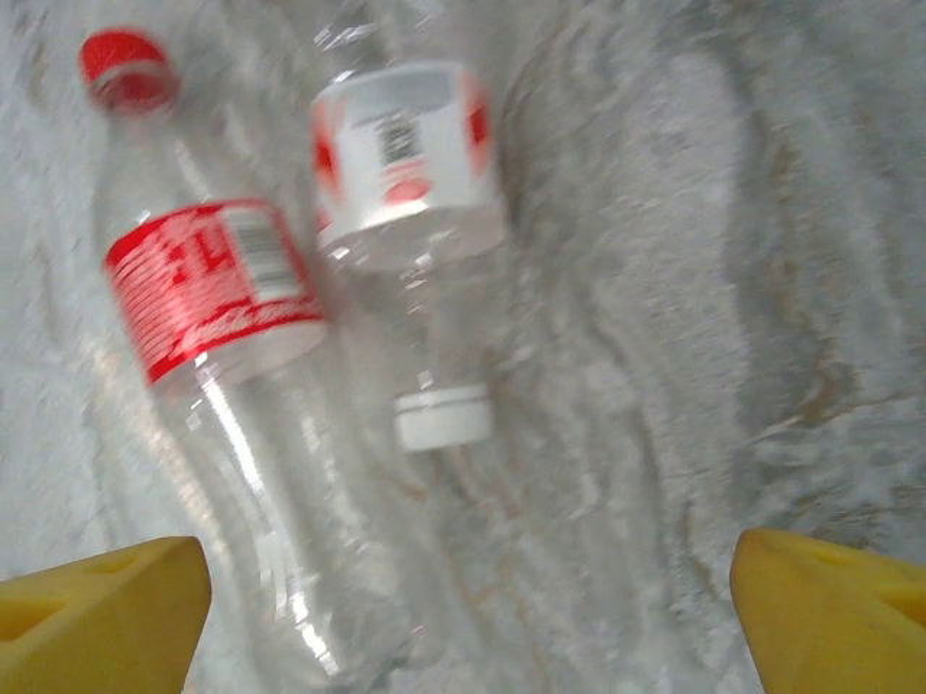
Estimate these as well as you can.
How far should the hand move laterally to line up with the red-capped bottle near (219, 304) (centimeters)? 7.5 centimeters left to line up with the red-capped bottle near (219, 304).
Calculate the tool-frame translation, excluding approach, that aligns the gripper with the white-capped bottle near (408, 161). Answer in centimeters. The in-plane displacement from the gripper axis to the white-capped bottle near (408, 161) amounts to 1.8 centimeters left and 5.0 centimeters up.
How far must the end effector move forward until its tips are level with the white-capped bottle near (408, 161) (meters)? 0.113 meters in the pointing direction.
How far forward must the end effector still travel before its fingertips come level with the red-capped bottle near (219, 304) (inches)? That'd be 3.5 inches.
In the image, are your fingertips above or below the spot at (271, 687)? In the image, the fingertips are above the spot at (271, 687).
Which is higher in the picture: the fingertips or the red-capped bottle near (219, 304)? The red-capped bottle near (219, 304) is higher in the picture.
